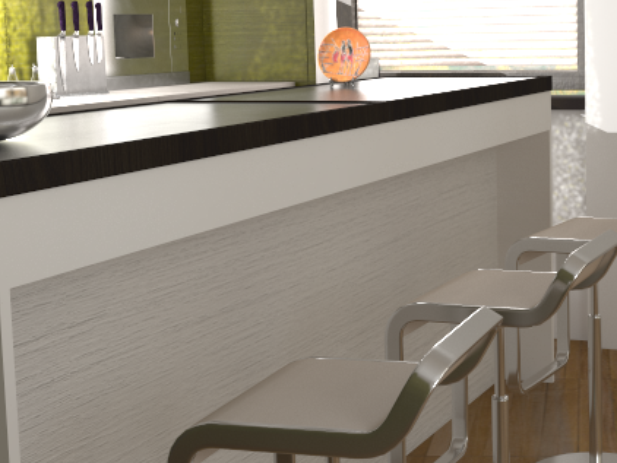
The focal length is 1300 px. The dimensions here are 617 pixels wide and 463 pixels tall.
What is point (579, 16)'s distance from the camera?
17.3 feet

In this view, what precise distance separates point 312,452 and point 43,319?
0.74m

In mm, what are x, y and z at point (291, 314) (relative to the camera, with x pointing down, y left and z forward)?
(210, 40, 3327)

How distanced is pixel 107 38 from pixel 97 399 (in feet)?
9.53

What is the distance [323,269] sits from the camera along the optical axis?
3.48 meters

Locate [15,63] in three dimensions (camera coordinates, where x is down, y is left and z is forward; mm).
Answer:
(-610, 1048, 4830)

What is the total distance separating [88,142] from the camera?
2.38 meters

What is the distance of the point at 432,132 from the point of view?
3582mm

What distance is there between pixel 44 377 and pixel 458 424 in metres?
1.12

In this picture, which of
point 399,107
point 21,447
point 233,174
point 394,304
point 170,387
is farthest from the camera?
point 394,304

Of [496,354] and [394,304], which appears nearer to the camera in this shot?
[496,354]

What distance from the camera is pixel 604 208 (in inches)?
201

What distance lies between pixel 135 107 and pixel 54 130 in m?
0.73

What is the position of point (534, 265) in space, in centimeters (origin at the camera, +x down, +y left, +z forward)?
(12, -83, 470)

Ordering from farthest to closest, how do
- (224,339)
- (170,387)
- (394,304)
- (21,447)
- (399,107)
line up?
(394,304) → (399,107) → (224,339) → (170,387) → (21,447)

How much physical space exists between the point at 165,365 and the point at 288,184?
464mm

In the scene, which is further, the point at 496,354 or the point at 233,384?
the point at 233,384

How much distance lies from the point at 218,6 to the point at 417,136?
2.60 meters

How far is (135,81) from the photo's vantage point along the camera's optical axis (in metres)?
5.46

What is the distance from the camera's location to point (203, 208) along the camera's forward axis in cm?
254

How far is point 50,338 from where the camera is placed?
2483mm

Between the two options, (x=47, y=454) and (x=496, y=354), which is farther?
(x=496, y=354)

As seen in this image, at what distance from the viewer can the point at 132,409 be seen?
2727 mm
